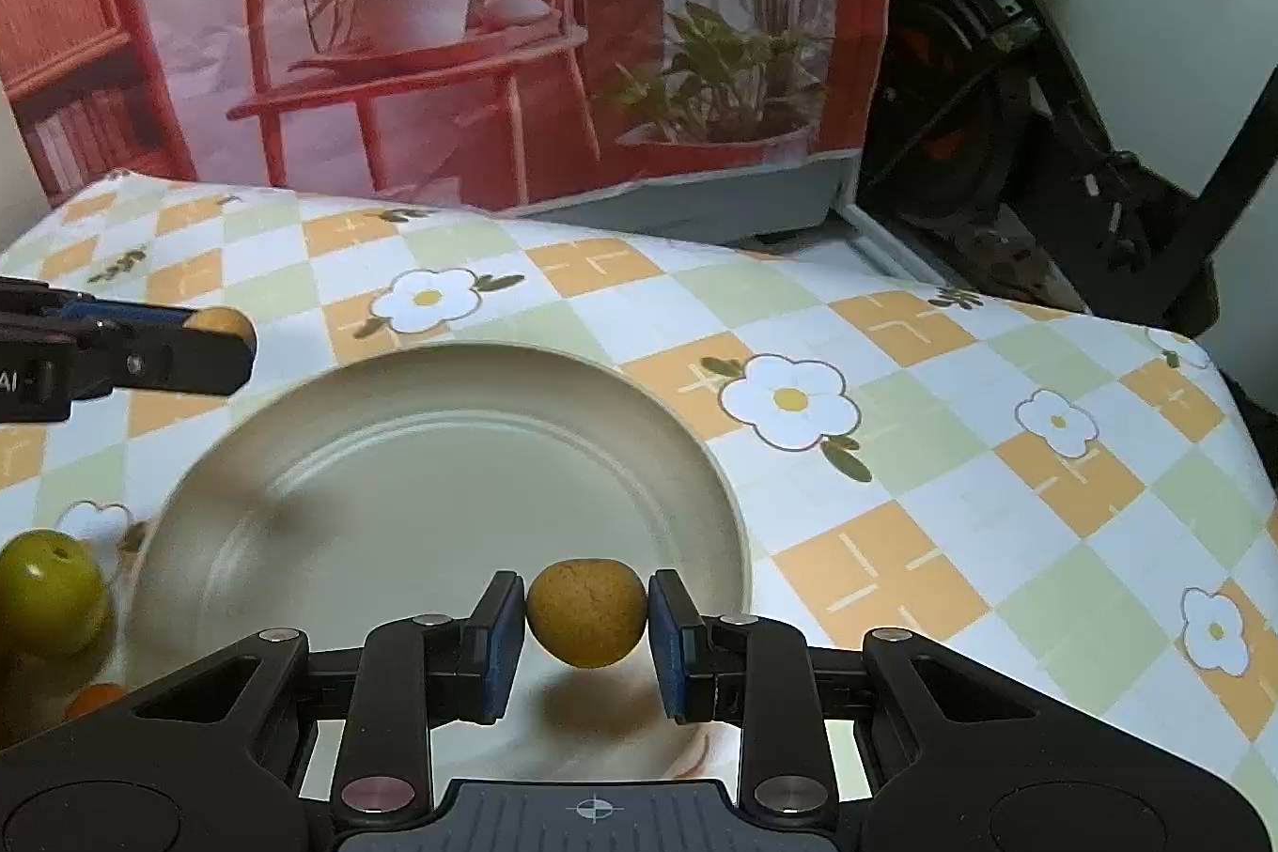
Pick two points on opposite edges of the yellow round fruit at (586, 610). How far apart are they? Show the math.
Physical span ≈ 2.3 cm
Edge pixels: (586, 559), (586, 668)
Apparent span = 668 - 559 = 109 px
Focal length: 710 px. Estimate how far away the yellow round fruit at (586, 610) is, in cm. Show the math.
Distance = focal length × physical span / apparent span = 710 × 2.3 / 109 = 15.0 cm
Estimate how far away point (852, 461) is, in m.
0.248
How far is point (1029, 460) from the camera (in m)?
0.241
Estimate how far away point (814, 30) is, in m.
0.888
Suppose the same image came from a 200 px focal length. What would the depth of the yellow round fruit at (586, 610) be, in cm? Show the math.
Distance = focal length × physical span / apparent span = 200 × 2.3 / 109 = 4.2 cm
